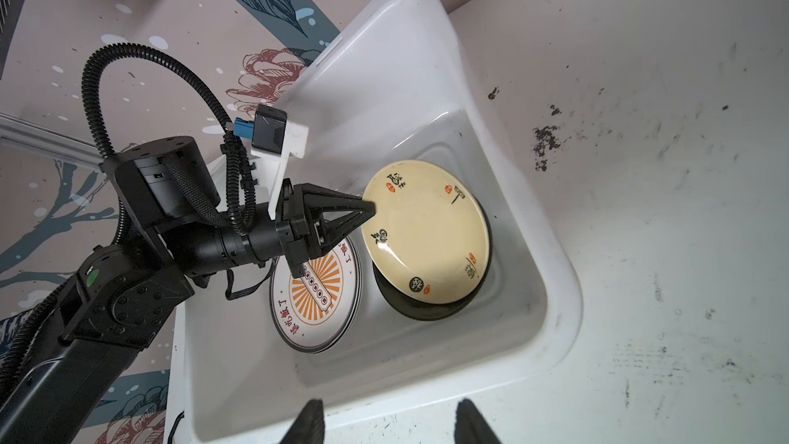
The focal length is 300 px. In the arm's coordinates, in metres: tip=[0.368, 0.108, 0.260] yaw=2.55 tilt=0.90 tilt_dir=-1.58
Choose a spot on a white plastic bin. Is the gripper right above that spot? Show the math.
White plastic bin: at (388, 100)
Going straight down, the gripper lands at: (482, 372)
Error right in the image ≈ -0.107 m
Error up in the image ≈ 0.264 m
Image right, in the arm's axes = (cos(yaw), sin(yaw)) = (cos(2.55), sin(2.55)) = (-0.830, 0.558)
Image up, in the arm's axes = (-sin(yaw), cos(yaw)) = (-0.558, -0.830)
Move = error right · image right + error up · image up = -0.107 · (-0.830, 0.558) + 0.264 · (-0.558, -0.830) = (-0.059, -0.279) m
New position = tip + move = (0.368, 0.108) + (-0.059, -0.279) = (0.309, -0.171) m
Distance to move = √((-0.059)² + (-0.279)²) = 0.285 m
Lined up (within 0.02 m)? 0.285 ≥ 0.02, so no
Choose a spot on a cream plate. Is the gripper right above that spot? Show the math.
Cream plate: at (426, 237)
Going straight down, the gripper lands at: (482, 372)
Error right in the image ≈ -0.081 m
Error up in the image ≈ 0.112 m
Image right, in the arm's axes = (cos(yaw), sin(yaw)) = (cos(2.55), sin(2.55)) = (-0.830, 0.558)
Image up, in the arm's axes = (-sin(yaw), cos(yaw)) = (-0.558, -0.830)
Move = error right · image right + error up · image up = -0.081 · (-0.830, 0.558) + 0.112 · (-0.558, -0.830) = (0.005, -0.138) m
New position = tip + move = (0.368, 0.108) + (0.005, -0.138) = (0.373, -0.030) m
Distance to move = √(0.005² + (-0.138)²) = 0.138 m
Lined up (within 0.02 m)? 0.138 ≥ 0.02, so no
